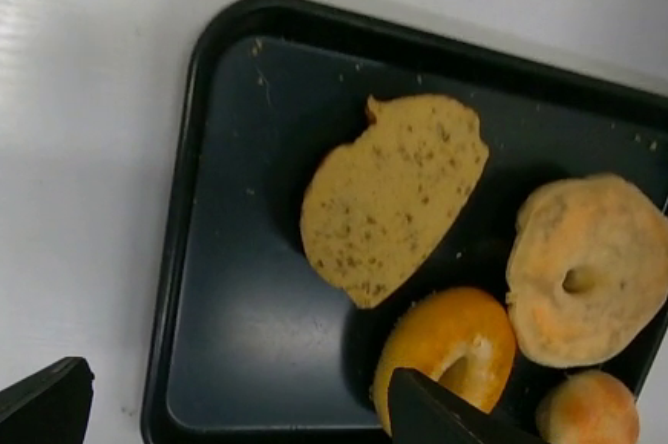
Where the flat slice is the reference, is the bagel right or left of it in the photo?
Right
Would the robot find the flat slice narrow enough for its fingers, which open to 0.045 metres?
Nope
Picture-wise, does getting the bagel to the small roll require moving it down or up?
Down
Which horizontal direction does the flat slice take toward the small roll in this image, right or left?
Right
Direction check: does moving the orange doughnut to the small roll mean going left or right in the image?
Right
